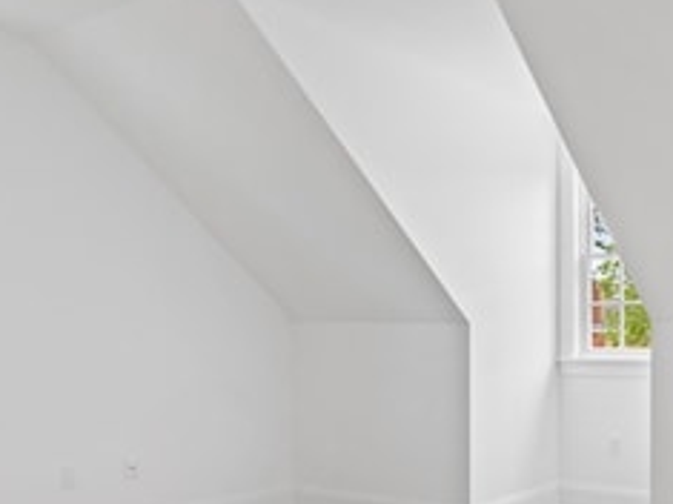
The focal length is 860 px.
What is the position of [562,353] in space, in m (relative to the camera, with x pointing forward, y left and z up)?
(5.50, -1.50, -0.67)

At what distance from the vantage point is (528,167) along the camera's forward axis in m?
5.47

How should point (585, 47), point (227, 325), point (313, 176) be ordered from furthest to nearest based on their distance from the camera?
1. point (227, 325)
2. point (313, 176)
3. point (585, 47)

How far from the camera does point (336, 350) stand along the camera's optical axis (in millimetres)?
5545

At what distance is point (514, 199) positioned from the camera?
530 centimetres

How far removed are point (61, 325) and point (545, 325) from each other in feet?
9.11

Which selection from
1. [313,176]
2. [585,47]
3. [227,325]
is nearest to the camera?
[585,47]

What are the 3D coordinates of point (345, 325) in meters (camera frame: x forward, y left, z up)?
(5.50, -0.08, -0.47)

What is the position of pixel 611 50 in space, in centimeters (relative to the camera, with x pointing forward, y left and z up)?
(315, -103, 75)

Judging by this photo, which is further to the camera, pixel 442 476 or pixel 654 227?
pixel 442 476

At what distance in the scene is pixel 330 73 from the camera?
4262 millimetres

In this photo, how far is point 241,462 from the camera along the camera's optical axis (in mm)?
5444

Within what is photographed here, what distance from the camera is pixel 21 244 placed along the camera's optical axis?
4.68 m

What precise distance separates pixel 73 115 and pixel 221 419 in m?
1.85

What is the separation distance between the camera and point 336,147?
4.33m

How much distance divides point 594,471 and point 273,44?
10.5 ft

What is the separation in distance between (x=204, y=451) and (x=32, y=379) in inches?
42.3

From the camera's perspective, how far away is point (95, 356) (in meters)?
4.89

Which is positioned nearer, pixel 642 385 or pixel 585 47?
pixel 585 47

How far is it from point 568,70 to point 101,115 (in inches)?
107

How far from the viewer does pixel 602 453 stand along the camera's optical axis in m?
5.23

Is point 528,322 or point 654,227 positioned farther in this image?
point 528,322

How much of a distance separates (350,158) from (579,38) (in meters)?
1.46
